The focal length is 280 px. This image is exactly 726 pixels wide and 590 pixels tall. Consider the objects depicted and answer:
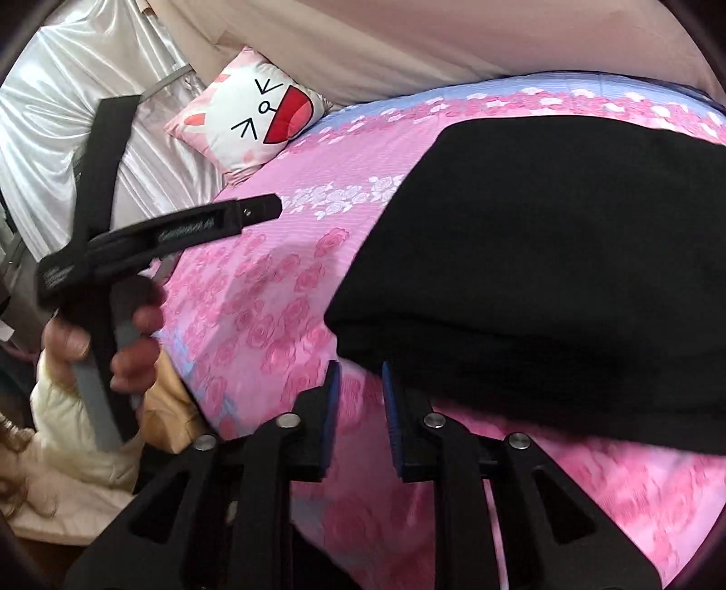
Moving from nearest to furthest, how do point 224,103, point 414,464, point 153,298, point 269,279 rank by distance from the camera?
1. point 414,464
2. point 153,298
3. point 269,279
4. point 224,103

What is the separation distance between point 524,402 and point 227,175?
829 mm

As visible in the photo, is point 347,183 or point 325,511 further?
point 347,183

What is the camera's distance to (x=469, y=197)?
137 millimetres

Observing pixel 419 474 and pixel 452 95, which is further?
pixel 452 95

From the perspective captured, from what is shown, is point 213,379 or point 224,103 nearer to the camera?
point 213,379

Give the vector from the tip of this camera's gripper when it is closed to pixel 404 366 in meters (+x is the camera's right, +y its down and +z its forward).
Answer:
(0.019, -0.004, -0.004)

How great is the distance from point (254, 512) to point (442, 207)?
152mm

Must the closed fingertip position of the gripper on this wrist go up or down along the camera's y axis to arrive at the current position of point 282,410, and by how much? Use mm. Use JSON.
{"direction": "down", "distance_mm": 33}

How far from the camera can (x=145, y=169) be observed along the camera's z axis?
57.6 cm

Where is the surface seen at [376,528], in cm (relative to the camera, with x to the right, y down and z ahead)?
(0.7, 10.5, 9.3)

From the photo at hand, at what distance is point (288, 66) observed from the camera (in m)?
0.56

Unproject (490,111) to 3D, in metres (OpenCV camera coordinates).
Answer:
(0.182, -0.260, 0.304)

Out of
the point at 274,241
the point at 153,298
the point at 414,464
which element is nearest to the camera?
the point at 414,464

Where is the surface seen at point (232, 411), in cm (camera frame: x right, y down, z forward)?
(-9.1, 8.2, 17.0)

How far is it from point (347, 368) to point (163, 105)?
3.118 feet

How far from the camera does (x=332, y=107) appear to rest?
68.2cm

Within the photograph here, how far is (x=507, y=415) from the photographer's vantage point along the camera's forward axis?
10.0 centimetres

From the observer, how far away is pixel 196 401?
0.20 metres

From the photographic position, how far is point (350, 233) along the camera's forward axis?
9.43 inches

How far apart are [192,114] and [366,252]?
2.626 ft

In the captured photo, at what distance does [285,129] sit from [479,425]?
0.79m

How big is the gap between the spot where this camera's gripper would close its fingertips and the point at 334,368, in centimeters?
2.3

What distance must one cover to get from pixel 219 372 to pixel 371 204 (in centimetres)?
20.4

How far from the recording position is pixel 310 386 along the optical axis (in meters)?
0.16

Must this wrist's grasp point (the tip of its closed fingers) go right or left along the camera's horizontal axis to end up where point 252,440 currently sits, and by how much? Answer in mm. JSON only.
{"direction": "left", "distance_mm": 32}

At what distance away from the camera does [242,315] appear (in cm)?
23.7
